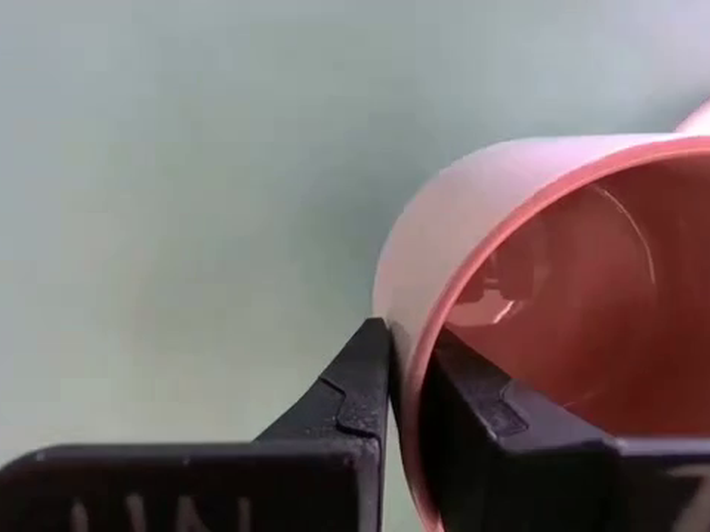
(1) Tell me whether pixel (469, 387) is closer to the camera than pixel (339, 36).
1) No
2) Yes
Solution: 2)
(2) the depth at pixel (550, 83)?
1) 9.6 cm
2) 20.3 cm
Solution: 2)
(3) What's the camera depth reading for pixel (101, 195)?
1) 9.3 cm
2) 18.2 cm
Solution: 2)
(4) From where this photo was taken, how far away is pixel (95, 201)?
1) 26.0 cm
2) 18.2 cm
Solution: 2)
(5) Need depth of pixel (6, 178) from the camera.
1) 30.9 cm
2) 17.7 cm
Solution: 2)
(6) Could you estimate how far pixel (130, 342) is from the camera?
1) 6.0 cm
2) 10.7 cm
3) 19.0 cm
4) 3.4 cm
Solution: 3)
(7) Determine the distance from pixel (95, 201) to pixel (6, 178).
1) 3.1 cm
2) 4.7 cm
Solution: 1)
